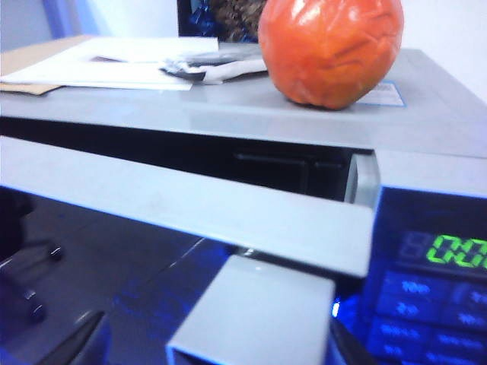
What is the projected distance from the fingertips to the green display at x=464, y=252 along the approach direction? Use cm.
about 4.8 centimeters
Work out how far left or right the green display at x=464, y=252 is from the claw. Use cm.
right: 9.8 centimeters
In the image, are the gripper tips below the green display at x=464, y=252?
yes
